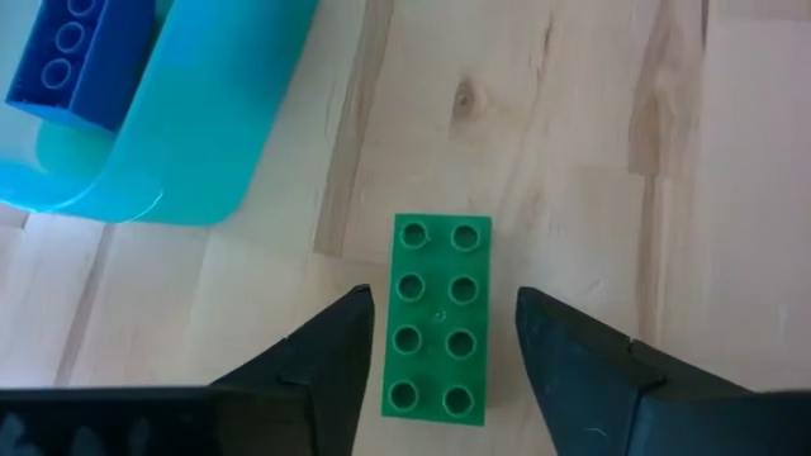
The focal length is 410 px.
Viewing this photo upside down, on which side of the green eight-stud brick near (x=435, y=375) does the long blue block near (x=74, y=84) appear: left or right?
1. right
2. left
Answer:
1. right
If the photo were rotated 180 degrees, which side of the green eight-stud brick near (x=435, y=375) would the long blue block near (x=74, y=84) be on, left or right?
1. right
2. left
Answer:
1. right
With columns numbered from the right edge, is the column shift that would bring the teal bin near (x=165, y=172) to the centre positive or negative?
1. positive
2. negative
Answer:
2. negative
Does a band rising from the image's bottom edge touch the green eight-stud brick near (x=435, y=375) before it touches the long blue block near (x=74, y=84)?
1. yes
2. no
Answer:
1. yes
